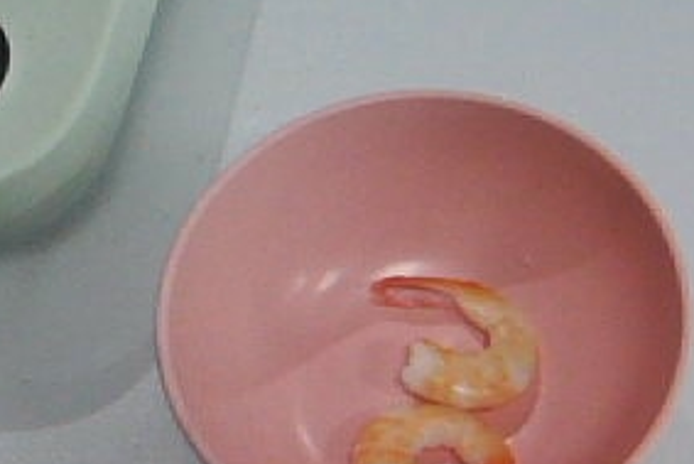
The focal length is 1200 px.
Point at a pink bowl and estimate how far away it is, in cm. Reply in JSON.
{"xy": [418, 182], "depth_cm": 35.0}
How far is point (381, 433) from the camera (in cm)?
33.6
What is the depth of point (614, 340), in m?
0.334
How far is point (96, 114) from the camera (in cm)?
33.9
